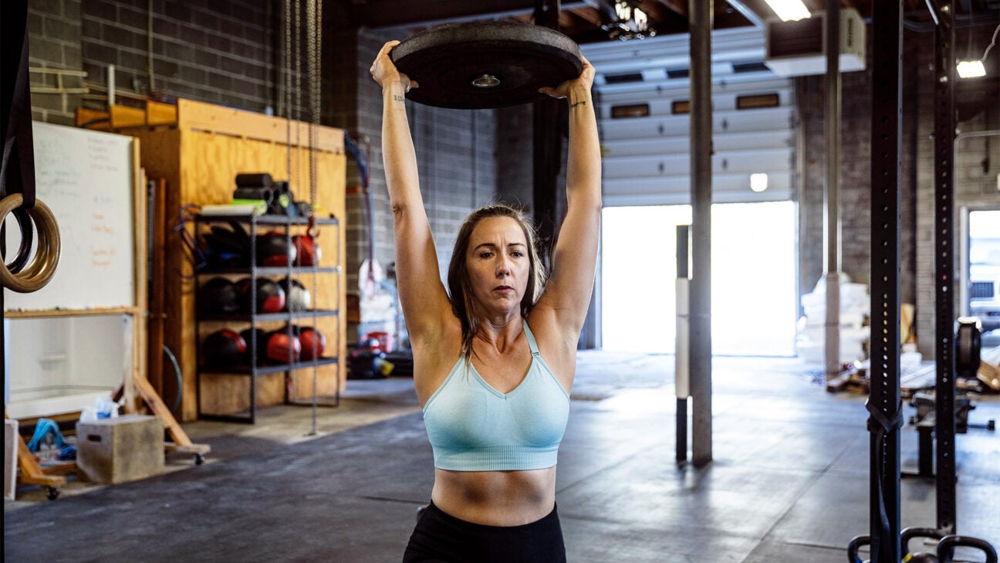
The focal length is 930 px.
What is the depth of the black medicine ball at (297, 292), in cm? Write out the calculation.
Edge pixels: (294, 278), (294, 312)
Actual span ≈ 26.6 cm
Span in pixels = 312 - 278 = 34 px
Depth = focal length * actual span / span in pixels = 930 * 26.6 / 34 = 727.6 cm
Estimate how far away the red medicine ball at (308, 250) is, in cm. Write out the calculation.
Edge pixels: (306, 234), (306, 266)
Actual span ≈ 26.1 cm
Span in pixels = 266 - 234 = 32 px
Depth = focal length * actual span / span in pixels = 930 * 26.1 / 32 = 758.5 cm
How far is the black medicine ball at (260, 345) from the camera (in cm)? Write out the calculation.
Edge pixels: (259, 328), (259, 365)
Actual span ≈ 29.6 cm
Span in pixels = 365 - 328 = 37 px
Depth = focal length * actual span / span in pixels = 930 * 29.6 / 37 = 744.0 cm
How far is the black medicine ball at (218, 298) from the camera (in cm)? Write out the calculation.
Edge pixels: (197, 296), (239, 296)
Actual span ≈ 32.3 cm
Span in pixels = 239 - 197 = 42 px
Depth = focal length * actual span / span in pixels = 930 * 32.3 / 42 = 715.2 cm
